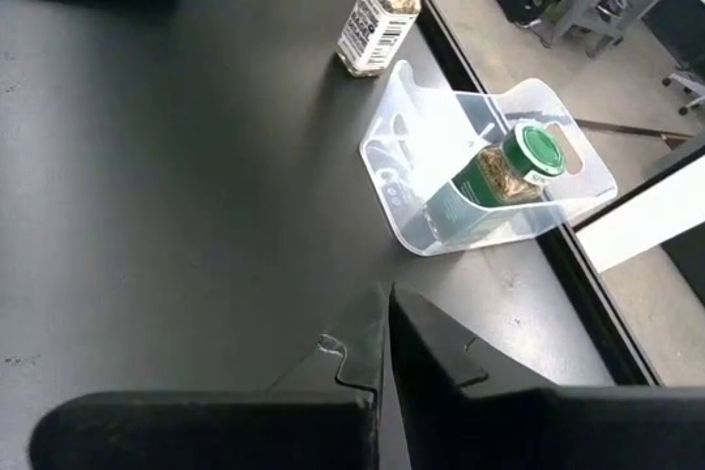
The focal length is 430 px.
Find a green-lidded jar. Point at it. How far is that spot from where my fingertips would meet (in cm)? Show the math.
Where the fingertips would meet: at (394, 305), depth ≈ 10.9 cm
Green-lidded jar: at (516, 165), depth ≈ 28.3 cm
Forward = object depth - fingertip depth = 28.3 - 10.9 = 17.4 cm
Right of the fingertips ≈ 9.8 cm
Down from the fingertips ≈ -6.4 cm
Total distance = √(forward² + right² + down²) = √(17.4² + 9.8² + (-6.4)²) = 21.0 cm
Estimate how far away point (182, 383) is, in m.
0.23
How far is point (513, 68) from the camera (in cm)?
263.5
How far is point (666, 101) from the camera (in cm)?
360.2
